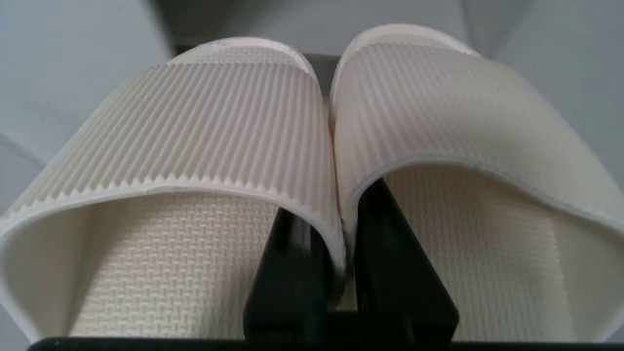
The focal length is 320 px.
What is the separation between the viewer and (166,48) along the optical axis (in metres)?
0.246

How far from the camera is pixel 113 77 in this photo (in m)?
0.282

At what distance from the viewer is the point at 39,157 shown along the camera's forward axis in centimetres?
42.7

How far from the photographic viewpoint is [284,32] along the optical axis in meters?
0.330
